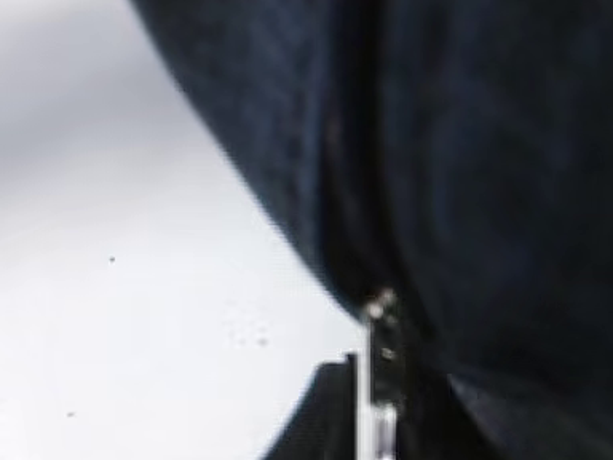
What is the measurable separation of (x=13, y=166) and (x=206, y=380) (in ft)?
0.322

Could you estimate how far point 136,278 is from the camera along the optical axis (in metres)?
0.203

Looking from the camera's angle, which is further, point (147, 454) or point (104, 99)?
point (104, 99)

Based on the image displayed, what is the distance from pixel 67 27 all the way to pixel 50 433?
13.7 cm

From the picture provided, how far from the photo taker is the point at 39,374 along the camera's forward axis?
19.7cm

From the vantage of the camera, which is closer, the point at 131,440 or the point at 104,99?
the point at 131,440

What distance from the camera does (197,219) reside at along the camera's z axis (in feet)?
0.682

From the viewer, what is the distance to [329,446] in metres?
0.092

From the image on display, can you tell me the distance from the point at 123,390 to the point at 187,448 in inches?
0.91

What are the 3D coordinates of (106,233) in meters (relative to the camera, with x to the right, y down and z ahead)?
(-0.053, 0.001, 0.214)

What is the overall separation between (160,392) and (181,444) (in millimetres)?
14

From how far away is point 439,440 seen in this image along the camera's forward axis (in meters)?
0.090

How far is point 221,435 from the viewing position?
0.174 metres

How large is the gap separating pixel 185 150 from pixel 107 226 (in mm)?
29

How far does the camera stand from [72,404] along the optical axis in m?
0.190

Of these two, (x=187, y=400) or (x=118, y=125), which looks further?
(x=118, y=125)

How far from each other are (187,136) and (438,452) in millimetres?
154

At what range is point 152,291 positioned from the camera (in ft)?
0.656

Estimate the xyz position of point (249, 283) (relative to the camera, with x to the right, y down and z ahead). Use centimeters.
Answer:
(-1.4, 1.3, 19.3)

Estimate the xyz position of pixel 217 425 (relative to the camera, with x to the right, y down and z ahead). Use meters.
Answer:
(-0.019, 0.043, 0.176)

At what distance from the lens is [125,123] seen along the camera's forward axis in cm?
23.4
